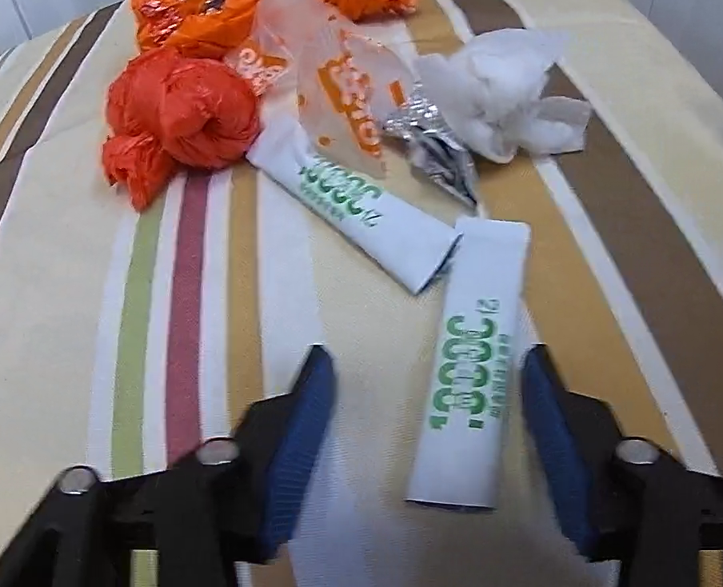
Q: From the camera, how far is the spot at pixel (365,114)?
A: Looks like 15.3 centimetres.
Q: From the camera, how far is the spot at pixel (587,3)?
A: Looks like 23.1 centimetres.
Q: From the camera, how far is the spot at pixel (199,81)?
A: Looks like 15.8 centimetres.
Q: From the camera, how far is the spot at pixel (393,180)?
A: Looks like 17.0 centimetres.
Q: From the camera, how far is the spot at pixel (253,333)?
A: Looks like 14.6 centimetres.
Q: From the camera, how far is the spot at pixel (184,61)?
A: Looks like 16.8 centimetres.
